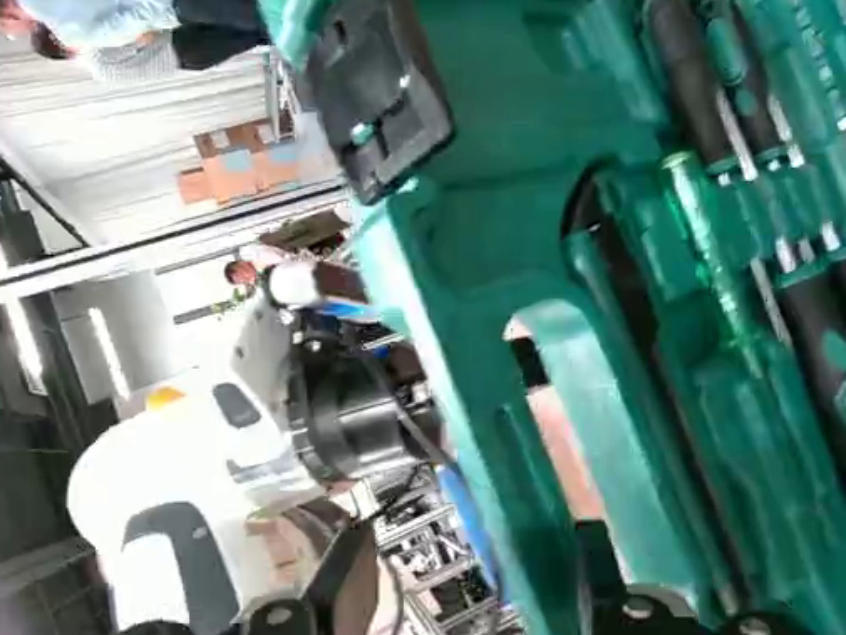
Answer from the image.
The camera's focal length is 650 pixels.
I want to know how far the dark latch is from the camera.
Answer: approx. 0.143 metres
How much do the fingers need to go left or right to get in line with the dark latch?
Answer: left by 0.021 metres
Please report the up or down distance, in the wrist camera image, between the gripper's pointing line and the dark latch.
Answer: up by 0.110 metres
